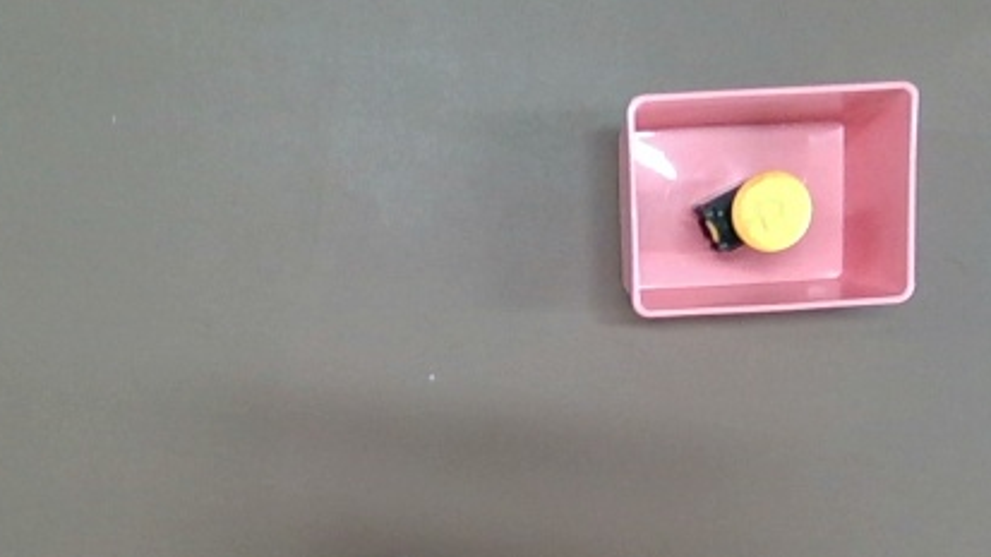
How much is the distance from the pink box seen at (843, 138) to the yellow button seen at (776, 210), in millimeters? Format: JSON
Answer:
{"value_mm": 114}
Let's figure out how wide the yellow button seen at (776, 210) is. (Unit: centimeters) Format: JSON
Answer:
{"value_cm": 3.9}
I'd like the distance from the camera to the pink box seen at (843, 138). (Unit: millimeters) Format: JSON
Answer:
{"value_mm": 524}
